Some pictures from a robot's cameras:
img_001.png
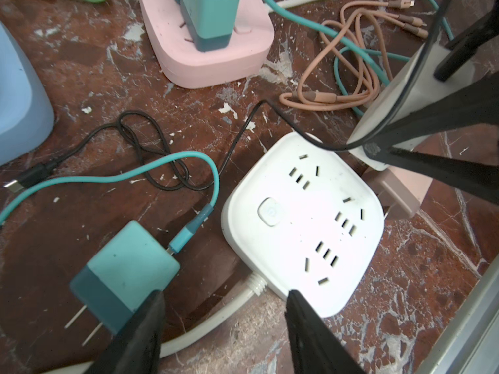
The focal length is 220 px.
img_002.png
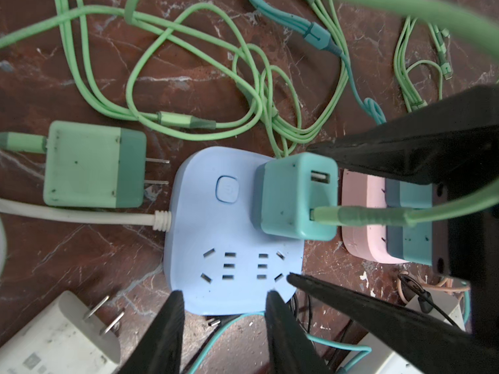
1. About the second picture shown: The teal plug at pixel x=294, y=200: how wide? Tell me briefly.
Maybe 53 mm.
